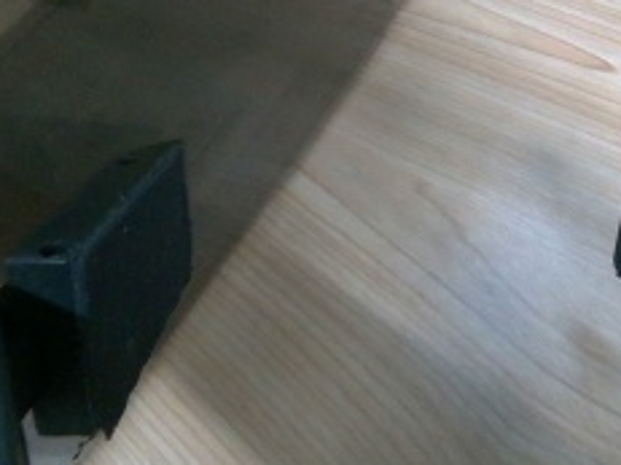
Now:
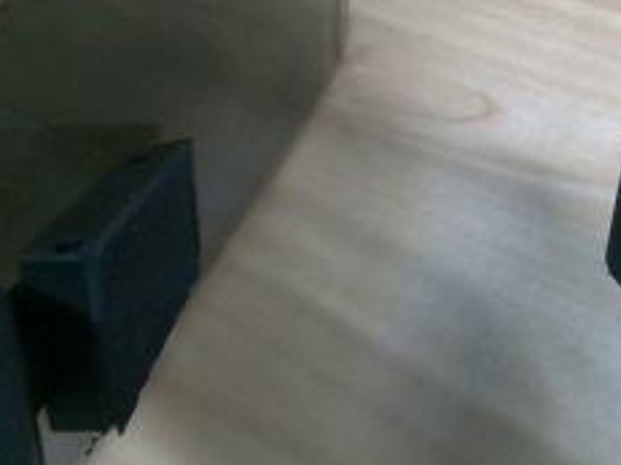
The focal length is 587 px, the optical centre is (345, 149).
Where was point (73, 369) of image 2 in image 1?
on the gripper
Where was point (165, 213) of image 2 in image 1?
on the gripper
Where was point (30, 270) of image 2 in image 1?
on the gripper
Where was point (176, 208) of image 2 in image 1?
on the gripper
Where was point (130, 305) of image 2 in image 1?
on the gripper
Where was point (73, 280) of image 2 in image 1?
on the gripper
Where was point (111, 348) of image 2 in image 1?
on the gripper
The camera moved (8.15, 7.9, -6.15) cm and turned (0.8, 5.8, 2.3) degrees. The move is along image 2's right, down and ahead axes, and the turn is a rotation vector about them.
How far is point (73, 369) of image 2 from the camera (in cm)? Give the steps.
Match in image 1: it moves with the camera, so can't triangulate
Depth by eye ≈ 6.6 cm
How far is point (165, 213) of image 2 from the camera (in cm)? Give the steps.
Match in image 1: it moves with the camera, so can't triangulate
Depth by eye ≈ 8.2 cm
